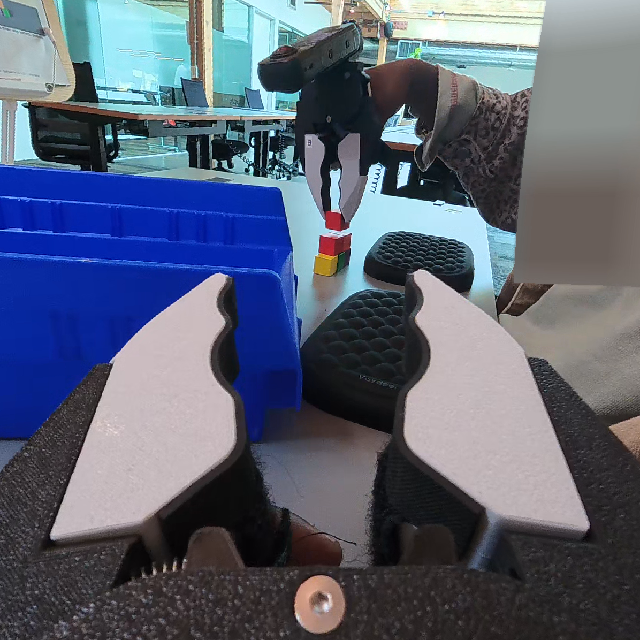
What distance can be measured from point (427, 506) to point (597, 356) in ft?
0.827

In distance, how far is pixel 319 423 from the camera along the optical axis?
0.252 metres

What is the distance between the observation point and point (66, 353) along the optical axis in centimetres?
19.1

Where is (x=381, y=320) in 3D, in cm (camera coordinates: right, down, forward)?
(4.8, 0.0, 33.5)

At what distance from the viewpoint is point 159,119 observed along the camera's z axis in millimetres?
2445

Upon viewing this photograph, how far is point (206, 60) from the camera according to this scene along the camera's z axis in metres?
4.507

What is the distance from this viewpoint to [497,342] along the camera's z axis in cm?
9.6

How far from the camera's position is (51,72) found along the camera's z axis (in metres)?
0.594

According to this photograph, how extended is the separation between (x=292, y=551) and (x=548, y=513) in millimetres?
135

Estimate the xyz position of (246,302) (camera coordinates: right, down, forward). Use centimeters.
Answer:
(-3.1, -0.8, 18.2)

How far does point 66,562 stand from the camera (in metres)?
0.059

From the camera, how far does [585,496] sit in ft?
0.214

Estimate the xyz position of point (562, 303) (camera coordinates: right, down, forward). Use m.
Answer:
(0.201, -0.014, 0.356)

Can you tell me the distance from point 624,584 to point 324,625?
38 millimetres

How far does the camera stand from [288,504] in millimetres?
199
